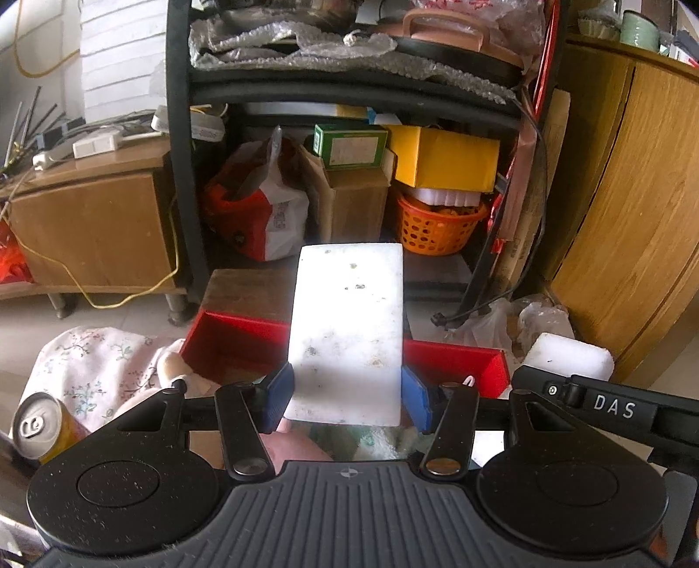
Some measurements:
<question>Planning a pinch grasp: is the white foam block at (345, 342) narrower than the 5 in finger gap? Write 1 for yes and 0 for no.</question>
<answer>1</answer>
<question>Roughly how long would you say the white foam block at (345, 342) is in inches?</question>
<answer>4 in, roughly.</answer>
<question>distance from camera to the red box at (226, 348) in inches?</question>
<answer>It's about 12 in away.</answer>
